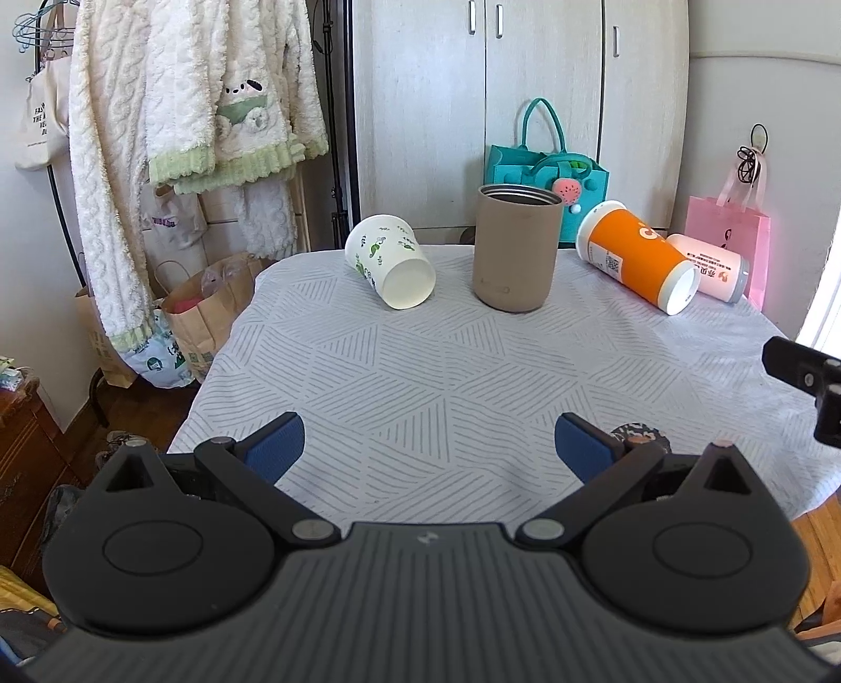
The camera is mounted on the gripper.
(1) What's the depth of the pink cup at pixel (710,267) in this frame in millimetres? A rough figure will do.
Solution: 368mm.
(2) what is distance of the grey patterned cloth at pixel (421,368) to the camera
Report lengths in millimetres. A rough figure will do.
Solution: 287mm.
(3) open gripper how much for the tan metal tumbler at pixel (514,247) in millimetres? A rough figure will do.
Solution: 73mm.
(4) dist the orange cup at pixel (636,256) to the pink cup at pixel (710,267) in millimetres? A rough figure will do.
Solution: 115mm.
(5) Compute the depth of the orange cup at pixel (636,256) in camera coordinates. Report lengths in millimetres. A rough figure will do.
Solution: 362mm.
